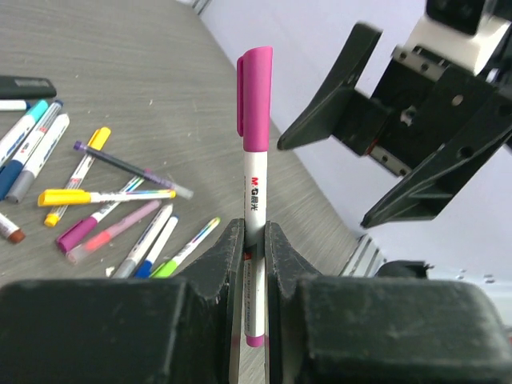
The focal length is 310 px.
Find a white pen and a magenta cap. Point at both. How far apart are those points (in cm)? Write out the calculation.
White pen: at (148, 236), depth: about 33.1 cm
Magenta cap: at (254, 64), depth: about 12.3 cm
Offset in the image plane: about 14.9 cm
Depth offset = 33.1 - 12.3 = 20.8 cm
Distance = sqrt(offset in the image plane^2 + depth offset^2) = sqrt(14.9^2 + 20.8^2) = 25.6 cm
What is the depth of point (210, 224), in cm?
40.4
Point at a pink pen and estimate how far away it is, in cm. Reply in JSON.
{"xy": [94, 243], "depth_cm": 28.7}
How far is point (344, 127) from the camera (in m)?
0.291
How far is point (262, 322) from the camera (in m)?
0.157
